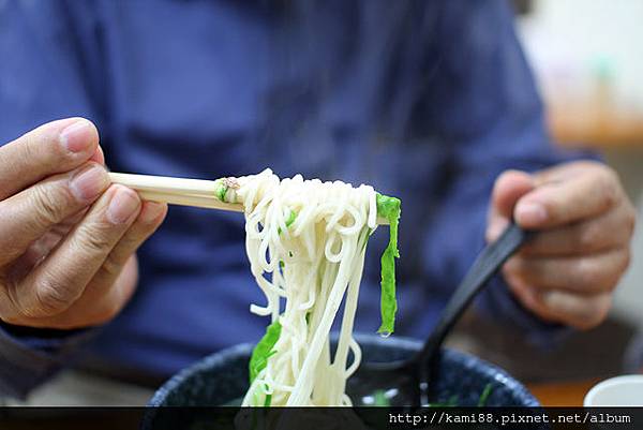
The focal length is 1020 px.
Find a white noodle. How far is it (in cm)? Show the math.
Position in the image: (305, 281)
Endpoints: (299, 176), (308, 403)
Span in pixels = √((308 - 299)² + (403 - 176)²) = 227 px
Actual span ≈ 11.0 cm
Distance = focal length × actual span / span in pixels = 1020 × 11.0 / 227 = 49.4 cm
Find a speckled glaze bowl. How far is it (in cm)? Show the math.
Position in the image: (376, 349)
Endpoints: (158, 390), (521, 384)
Span in pixels = √((521 - 158)² + (390 - 384)²) = 363 px
Actual span ≈ 19.0 cm
Distance = focal length × actual span / span in pixels = 1020 × 19.0 / 363 = 53.4 cm
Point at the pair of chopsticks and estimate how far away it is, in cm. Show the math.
Position in the image: (180, 192)
Endpoints: (109, 177), (386, 222)
Span in pixels = √((386 - 109)² + (222 - 177)²) = 281 px
Actual span ≈ 12.9 cm
Distance = focal length × actual span / span in pixels = 1020 × 12.9 / 281 = 46.8 cm
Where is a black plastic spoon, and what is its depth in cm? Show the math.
Position in the image: (428, 358)
Endpoints: (374, 403), (522, 230)
Span in pixels = √((522 - 374)² + (403 - 230)²) = 228 px
Actual span ≈ 12.4 cm
Distance = focal length × actual span / span in pixels = 1020 × 12.4 / 228 = 55.5 cm
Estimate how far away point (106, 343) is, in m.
0.718
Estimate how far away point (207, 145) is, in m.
0.733
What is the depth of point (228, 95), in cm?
74.3
